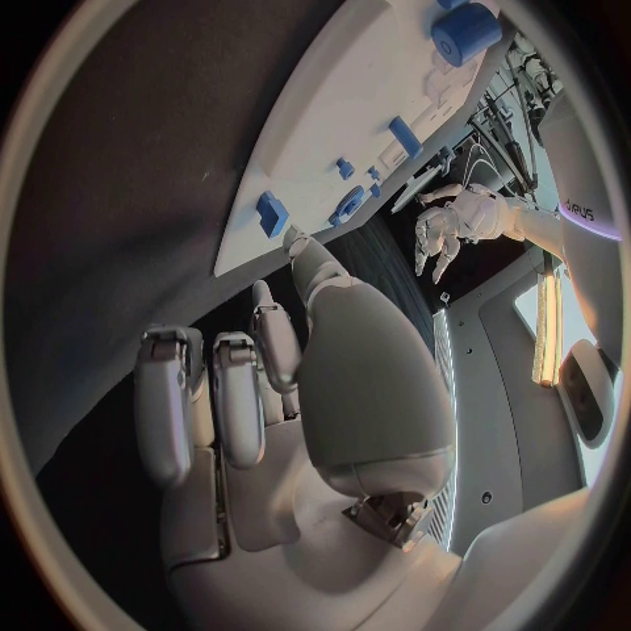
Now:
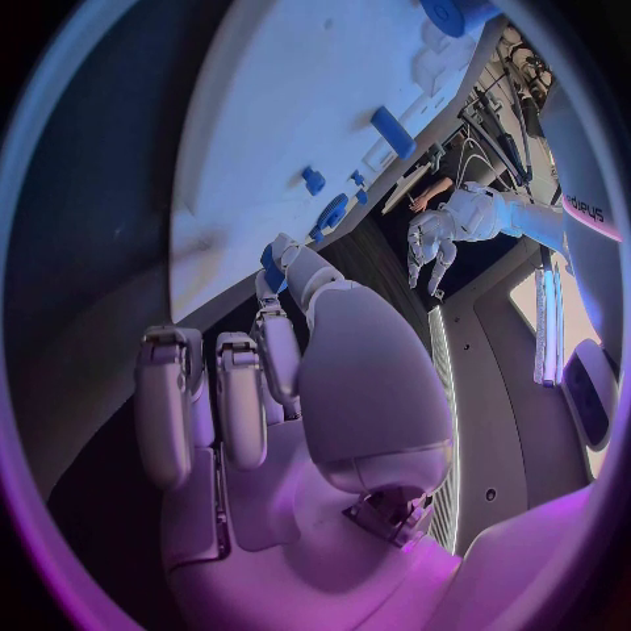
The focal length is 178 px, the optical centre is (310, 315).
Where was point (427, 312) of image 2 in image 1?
[432, 314]
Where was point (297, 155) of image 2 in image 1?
[335, 145]
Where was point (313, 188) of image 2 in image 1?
[345, 174]
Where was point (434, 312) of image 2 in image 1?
[439, 314]
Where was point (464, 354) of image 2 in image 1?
[467, 357]
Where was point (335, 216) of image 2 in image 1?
[353, 204]
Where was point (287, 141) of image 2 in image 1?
[333, 137]
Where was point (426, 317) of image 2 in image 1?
[431, 319]
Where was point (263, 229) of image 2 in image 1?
[297, 205]
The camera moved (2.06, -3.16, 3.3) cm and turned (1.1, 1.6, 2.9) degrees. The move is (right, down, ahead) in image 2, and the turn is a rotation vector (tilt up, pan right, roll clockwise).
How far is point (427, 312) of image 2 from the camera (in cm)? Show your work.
Match in image 1: (432, 314)
Lens distortion: too large to triangulate
Depth by eye ≈ 279.5 cm
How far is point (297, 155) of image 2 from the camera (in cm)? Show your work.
Match in image 1: (335, 145)
Lens distortion: too large to triangulate
Depth by eye ≈ 8.9 cm
